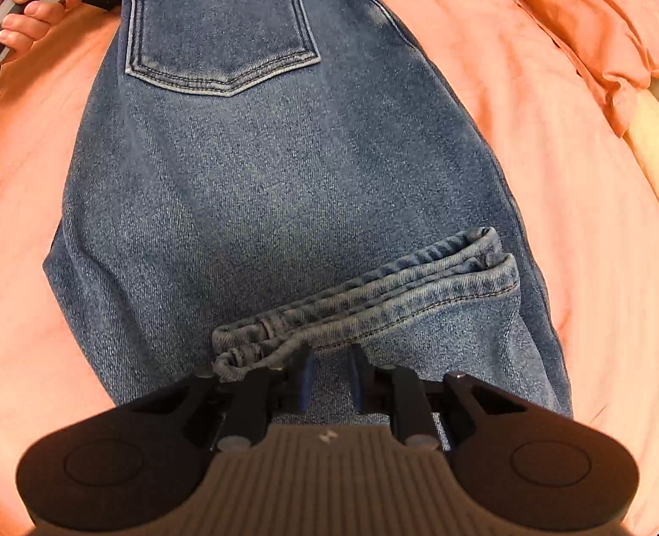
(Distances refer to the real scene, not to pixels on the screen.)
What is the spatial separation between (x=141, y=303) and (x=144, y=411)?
0.088 metres

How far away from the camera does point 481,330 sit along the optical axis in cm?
15.5

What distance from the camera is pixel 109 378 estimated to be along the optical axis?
12.7 centimetres

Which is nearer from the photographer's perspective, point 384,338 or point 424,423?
point 424,423

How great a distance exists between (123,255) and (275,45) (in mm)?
158

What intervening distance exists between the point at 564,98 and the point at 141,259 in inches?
17.54

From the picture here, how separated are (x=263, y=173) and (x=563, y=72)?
0.434 meters

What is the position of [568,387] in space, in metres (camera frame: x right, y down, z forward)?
(0.178, 0.087, 0.176)

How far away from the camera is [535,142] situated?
22.7 centimetres

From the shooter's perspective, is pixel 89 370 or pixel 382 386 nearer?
pixel 382 386

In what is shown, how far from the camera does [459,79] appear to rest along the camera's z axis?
0.229 meters

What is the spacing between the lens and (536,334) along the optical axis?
0.572 feet

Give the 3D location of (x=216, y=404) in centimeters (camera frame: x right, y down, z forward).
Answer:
(-3.2, 3.8, 7.9)

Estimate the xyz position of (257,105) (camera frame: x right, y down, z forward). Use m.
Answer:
(-0.042, -0.094, 0.164)

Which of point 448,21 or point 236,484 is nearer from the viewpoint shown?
point 236,484

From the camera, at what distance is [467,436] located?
0.061 meters

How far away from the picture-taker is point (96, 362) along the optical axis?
12.8cm

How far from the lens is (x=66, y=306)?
12.5cm

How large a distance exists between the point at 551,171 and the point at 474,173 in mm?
119

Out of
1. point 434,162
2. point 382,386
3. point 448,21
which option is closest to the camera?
point 382,386

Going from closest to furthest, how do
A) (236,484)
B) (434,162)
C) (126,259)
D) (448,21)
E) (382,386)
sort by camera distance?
(236,484), (382,386), (126,259), (434,162), (448,21)

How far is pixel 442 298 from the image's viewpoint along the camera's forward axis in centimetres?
16.0

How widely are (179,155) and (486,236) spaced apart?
0.588 ft
